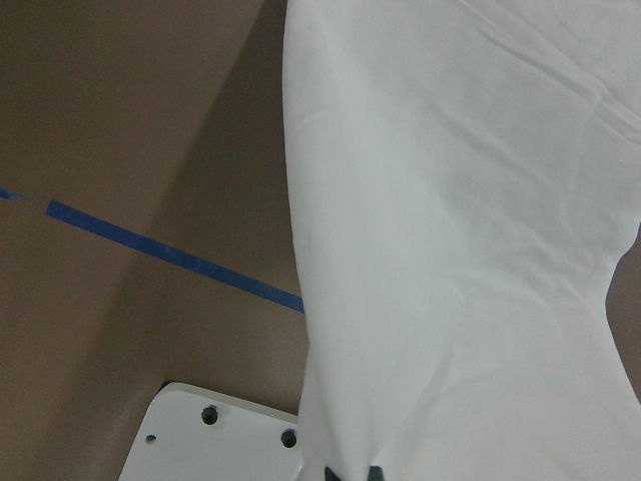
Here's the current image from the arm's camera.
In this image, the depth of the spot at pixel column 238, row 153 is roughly 0.308 meters.
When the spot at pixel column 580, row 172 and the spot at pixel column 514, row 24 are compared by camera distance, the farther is the spot at pixel column 580, row 172.
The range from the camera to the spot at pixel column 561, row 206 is 0.388 meters.
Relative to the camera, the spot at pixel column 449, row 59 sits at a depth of 0.343 meters.
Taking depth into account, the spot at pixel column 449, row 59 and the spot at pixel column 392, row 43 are 0.047 meters apart.
